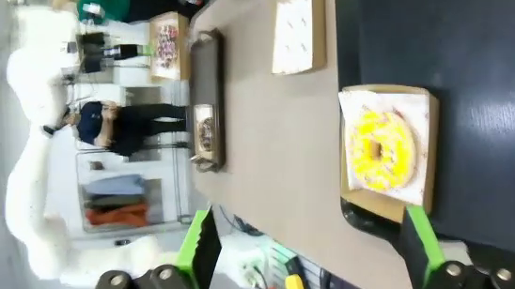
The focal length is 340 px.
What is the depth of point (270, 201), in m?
0.671
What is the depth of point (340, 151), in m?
0.443
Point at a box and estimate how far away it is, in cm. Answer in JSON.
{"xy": [170, 25], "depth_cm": 62.9}
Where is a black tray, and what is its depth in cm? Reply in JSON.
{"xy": [445, 9], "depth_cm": 33.2}
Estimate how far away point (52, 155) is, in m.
3.171
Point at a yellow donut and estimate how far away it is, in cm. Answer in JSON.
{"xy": [382, 144], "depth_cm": 37.1}
